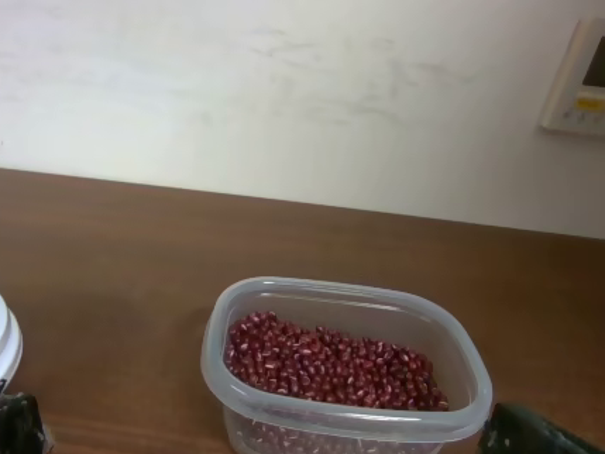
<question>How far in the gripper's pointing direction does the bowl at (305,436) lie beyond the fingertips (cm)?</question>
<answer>About 10.8 cm.</answer>
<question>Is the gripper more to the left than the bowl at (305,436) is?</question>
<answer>yes</answer>
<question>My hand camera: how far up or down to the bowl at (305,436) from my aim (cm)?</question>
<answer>Estimate: 11.7 cm down.</answer>
